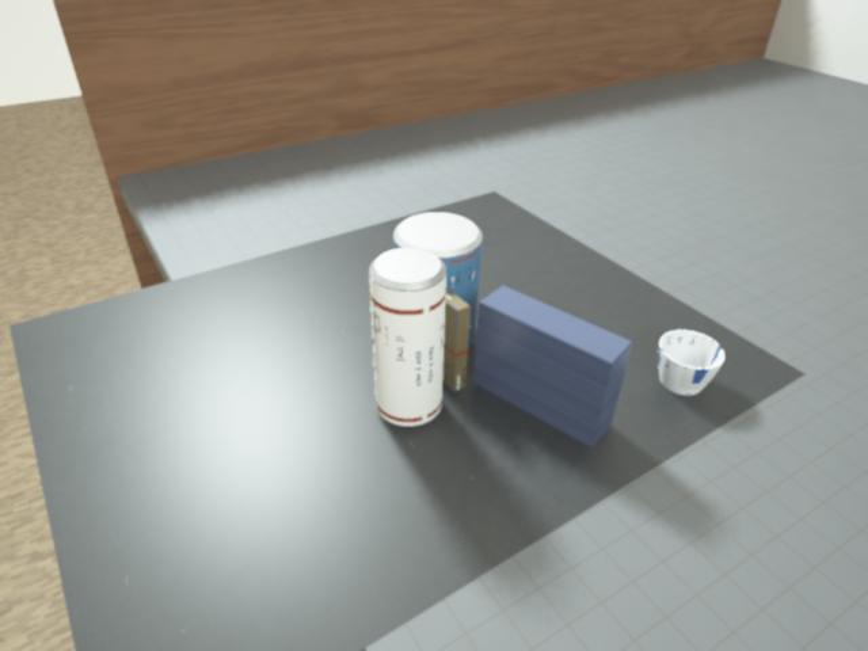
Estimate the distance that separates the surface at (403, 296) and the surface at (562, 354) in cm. 12.6 centimetres.
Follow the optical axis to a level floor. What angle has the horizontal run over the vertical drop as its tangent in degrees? 54°.
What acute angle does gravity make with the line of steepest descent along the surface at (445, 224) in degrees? 90°.
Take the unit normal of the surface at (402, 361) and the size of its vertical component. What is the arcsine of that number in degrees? 0°.
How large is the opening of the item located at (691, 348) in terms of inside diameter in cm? 4.9 centimetres.
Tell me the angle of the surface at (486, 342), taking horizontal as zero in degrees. 90°.
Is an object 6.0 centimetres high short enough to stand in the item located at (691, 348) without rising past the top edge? No.
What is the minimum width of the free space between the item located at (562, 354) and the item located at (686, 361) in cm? 6.5 centimetres.
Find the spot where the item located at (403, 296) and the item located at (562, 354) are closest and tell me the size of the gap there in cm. 3.5 centimetres.
